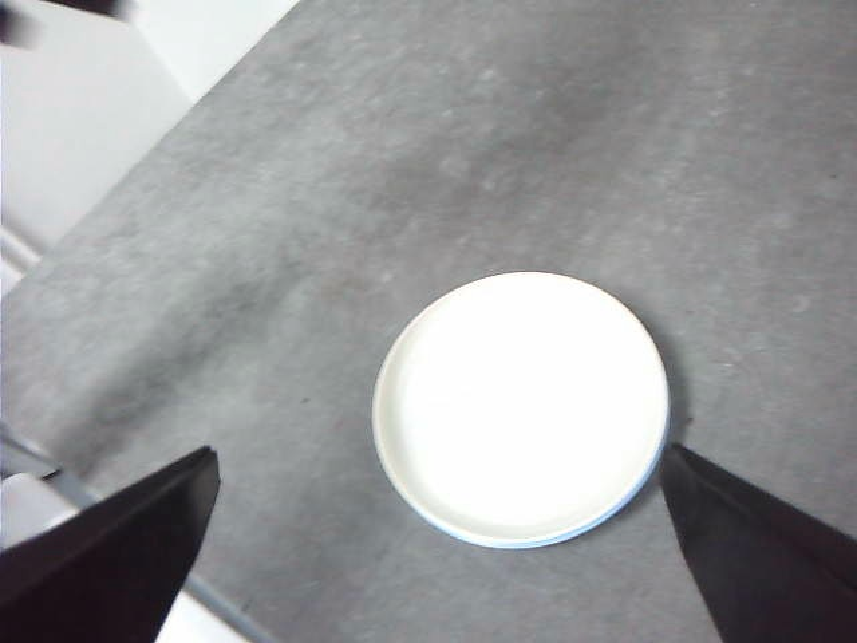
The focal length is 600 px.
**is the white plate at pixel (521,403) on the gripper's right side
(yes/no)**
Yes

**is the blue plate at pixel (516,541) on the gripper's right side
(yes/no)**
Yes

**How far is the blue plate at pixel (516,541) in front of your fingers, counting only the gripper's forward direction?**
About 19.6 centimetres, forward only.

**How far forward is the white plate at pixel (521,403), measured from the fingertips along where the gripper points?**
About 28.5 centimetres along the axis.

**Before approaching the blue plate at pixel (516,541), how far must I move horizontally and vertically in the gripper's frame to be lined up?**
The in-plane displacement from the gripper axis to the blue plate at pixel (516,541) amounts to 4.7 centimetres right and 19.2 centimetres down.

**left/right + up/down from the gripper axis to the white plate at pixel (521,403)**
Move the gripper 6.0 centimetres right and 14.5 centimetres down.

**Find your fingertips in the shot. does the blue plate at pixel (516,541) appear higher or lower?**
The blue plate at pixel (516,541) is lower in the shot.

